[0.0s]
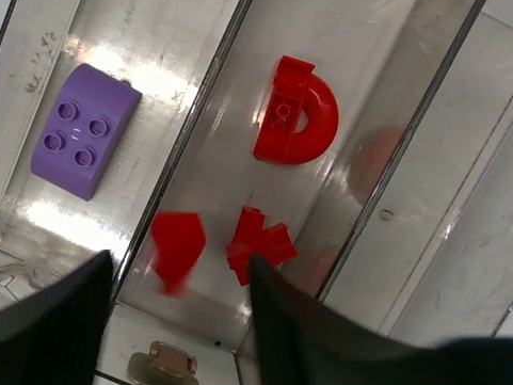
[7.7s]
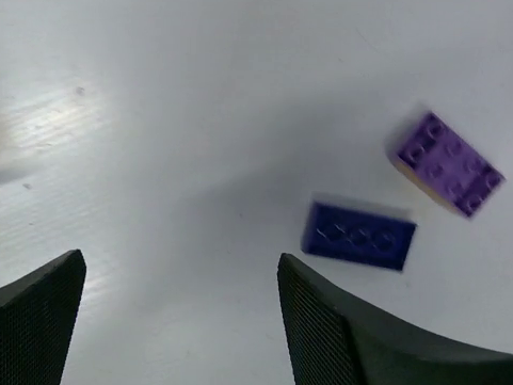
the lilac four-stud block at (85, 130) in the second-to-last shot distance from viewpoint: 8 in.
